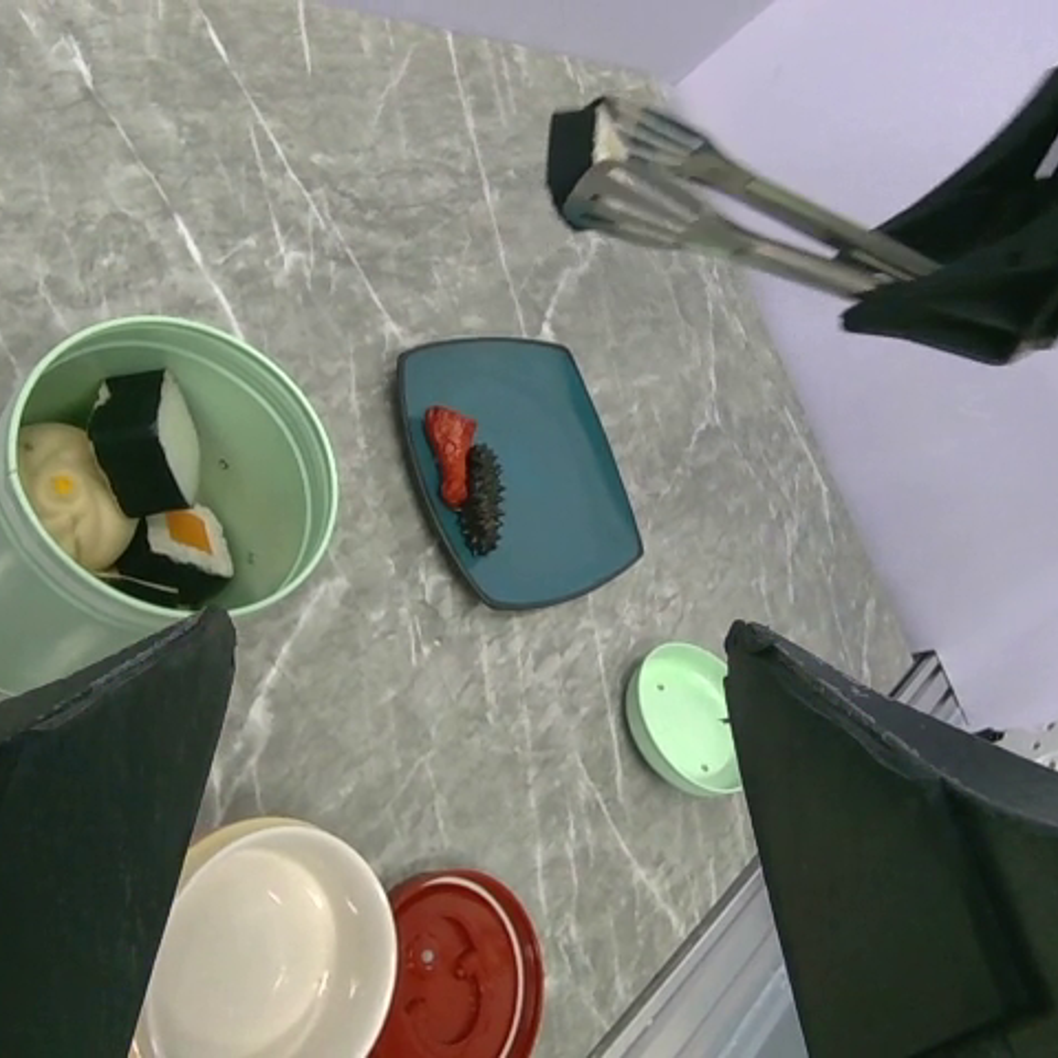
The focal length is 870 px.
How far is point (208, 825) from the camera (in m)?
0.396
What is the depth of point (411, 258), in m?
0.598
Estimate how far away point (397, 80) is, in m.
0.645
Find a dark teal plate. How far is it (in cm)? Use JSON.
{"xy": [569, 538], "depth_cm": 59.7}
